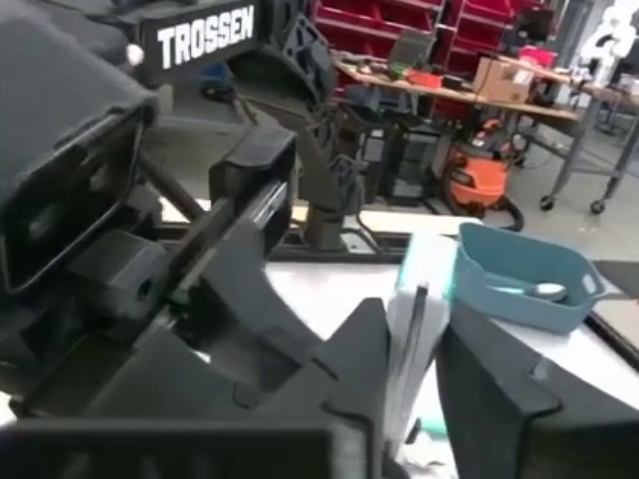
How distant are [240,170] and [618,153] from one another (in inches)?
196.59

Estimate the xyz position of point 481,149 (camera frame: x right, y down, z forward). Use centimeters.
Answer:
(109.0, -60.4, 319.9)

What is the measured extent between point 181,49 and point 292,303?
1.262 ft

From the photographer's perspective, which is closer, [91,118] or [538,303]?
[91,118]

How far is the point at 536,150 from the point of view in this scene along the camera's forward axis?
4.42m

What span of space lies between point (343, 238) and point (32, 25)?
0.62 metres

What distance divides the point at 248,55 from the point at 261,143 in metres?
0.22

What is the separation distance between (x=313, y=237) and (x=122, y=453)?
2.164 feet

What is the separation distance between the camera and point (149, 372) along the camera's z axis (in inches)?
4.95

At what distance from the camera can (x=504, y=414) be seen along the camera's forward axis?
0.209 feet

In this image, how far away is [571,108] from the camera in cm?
348.2

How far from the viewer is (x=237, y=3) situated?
30.3 centimetres

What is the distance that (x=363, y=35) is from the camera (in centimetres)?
390.9

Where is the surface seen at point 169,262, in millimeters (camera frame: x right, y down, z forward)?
(-41, 6, 141)

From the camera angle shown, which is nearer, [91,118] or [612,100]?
[91,118]

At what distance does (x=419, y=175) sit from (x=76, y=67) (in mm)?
3246

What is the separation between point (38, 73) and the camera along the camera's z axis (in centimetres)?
10.9

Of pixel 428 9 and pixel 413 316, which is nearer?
pixel 413 316

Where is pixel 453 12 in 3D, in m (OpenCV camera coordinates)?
(1.197, -2.029, 4.254)

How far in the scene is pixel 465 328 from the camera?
0.09 meters

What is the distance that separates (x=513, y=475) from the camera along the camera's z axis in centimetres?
6.1

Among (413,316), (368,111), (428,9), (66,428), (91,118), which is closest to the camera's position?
(66,428)

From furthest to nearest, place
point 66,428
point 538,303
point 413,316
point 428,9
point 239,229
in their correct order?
point 428,9
point 538,303
point 239,229
point 413,316
point 66,428
